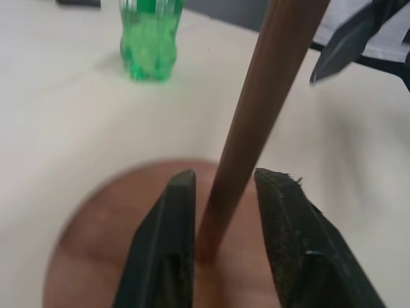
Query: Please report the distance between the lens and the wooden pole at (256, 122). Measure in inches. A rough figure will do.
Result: 3 inches.
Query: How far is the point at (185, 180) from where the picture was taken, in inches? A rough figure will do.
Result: 3 inches.
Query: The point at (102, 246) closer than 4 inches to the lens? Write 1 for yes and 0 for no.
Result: 0
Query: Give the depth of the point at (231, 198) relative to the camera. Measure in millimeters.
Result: 91 millimeters.
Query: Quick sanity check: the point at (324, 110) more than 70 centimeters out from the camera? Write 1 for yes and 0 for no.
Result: 0
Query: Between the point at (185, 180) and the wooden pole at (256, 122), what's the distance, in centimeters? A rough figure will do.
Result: 3 centimeters.
